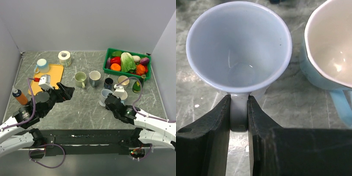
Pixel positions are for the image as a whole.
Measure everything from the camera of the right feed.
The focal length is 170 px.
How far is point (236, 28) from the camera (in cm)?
16.6
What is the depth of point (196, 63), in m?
0.138
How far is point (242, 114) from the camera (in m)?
0.134
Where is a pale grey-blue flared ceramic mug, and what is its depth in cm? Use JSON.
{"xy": [238, 49], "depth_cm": 19.1}
